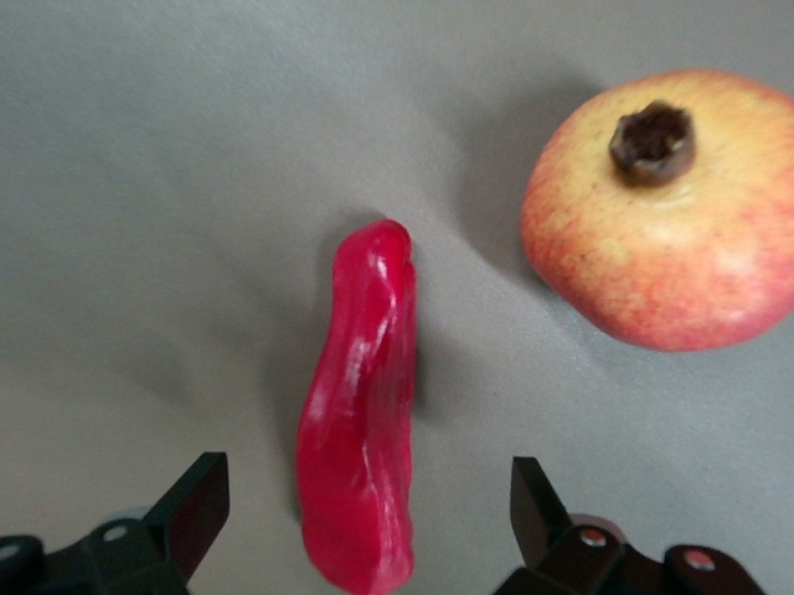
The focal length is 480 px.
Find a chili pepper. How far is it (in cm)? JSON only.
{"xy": [354, 428], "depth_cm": 16.0}
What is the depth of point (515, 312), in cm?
18.1
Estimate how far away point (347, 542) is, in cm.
17.6
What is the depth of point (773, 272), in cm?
10.3
